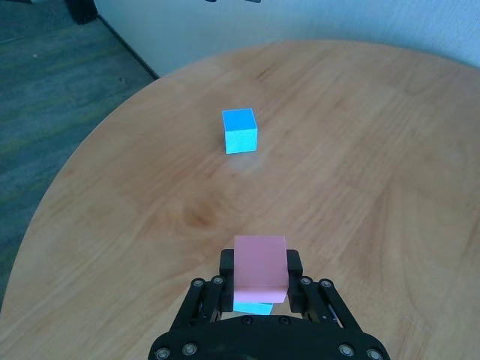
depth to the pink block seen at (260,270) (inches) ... 6
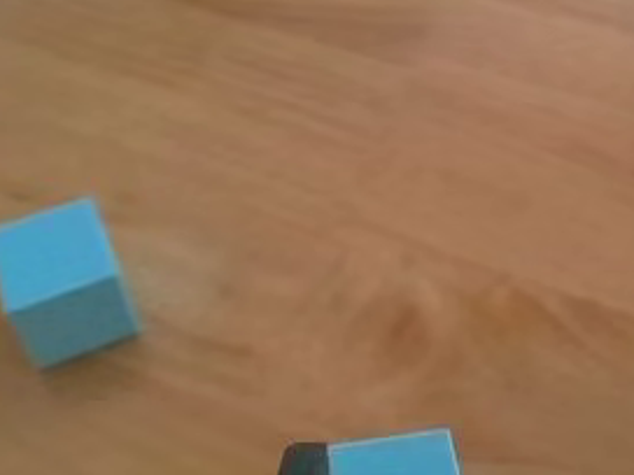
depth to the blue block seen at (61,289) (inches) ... 9
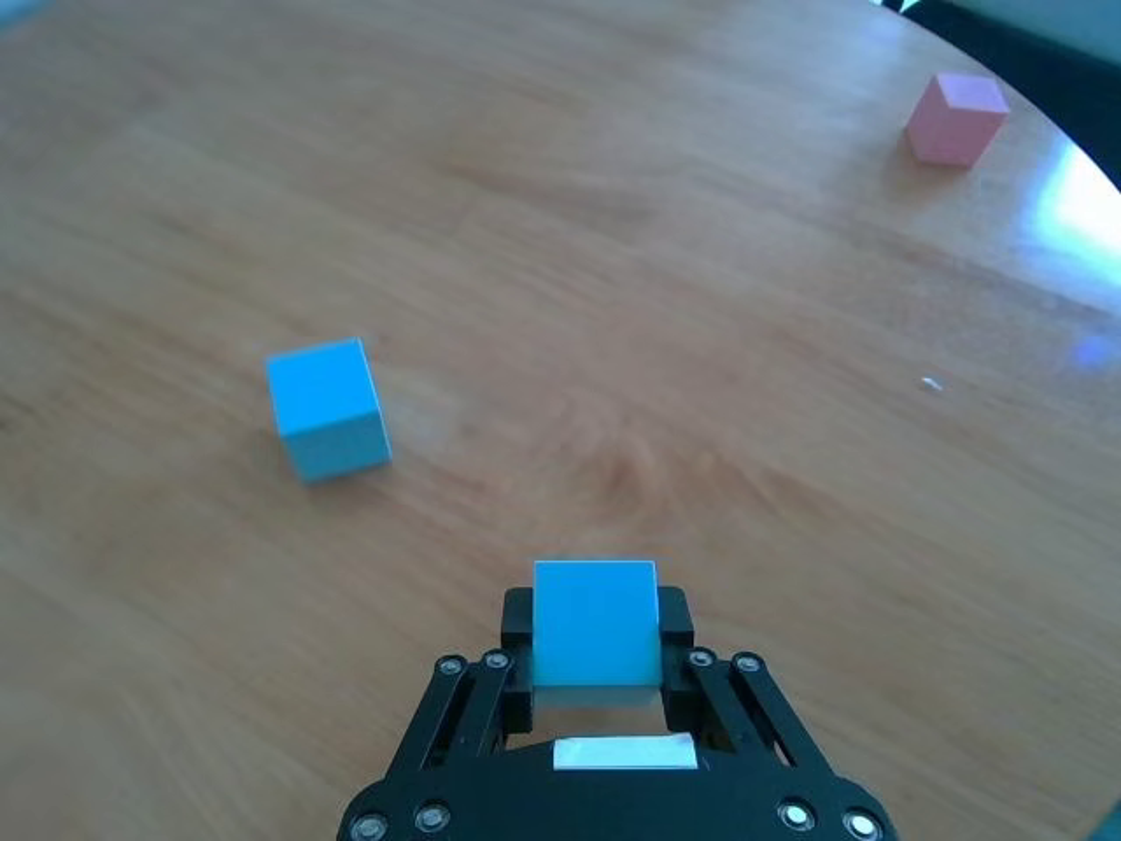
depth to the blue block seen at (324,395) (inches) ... 8
